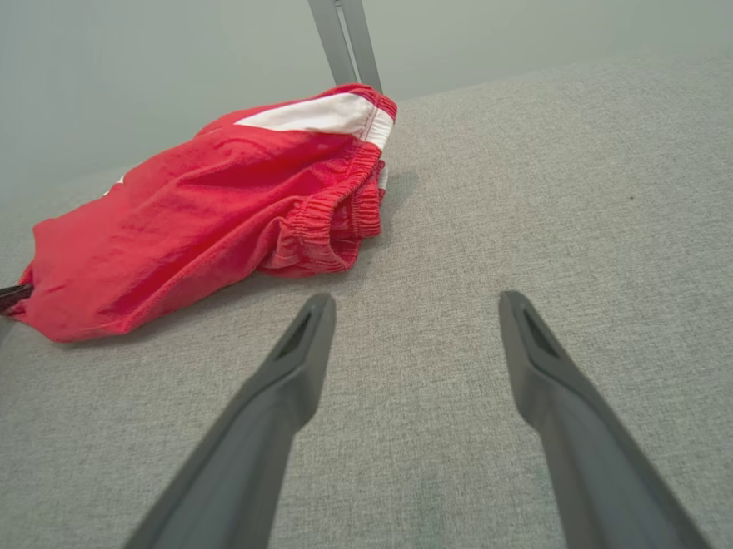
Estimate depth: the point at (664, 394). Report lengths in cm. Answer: Roughly 16.7 cm.
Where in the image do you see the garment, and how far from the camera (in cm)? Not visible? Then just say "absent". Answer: (202, 215), 24.7 cm
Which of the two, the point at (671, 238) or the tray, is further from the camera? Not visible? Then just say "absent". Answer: absent
